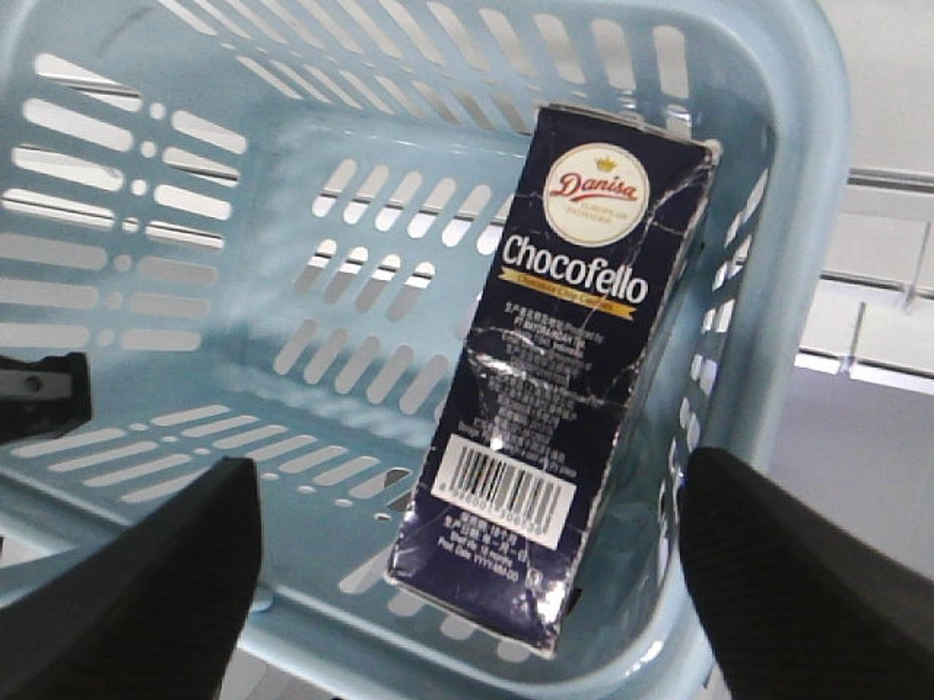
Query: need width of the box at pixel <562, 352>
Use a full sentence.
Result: To fit around the box at pixel <562, 352>, the fingers should spread 4.1 cm.
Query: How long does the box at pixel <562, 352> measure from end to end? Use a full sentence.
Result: The length of the box at pixel <562, 352> is about 11.9 cm.
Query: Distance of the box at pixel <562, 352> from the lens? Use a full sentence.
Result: The camera is separated from the box at pixel <562, 352> by 16.6 cm.
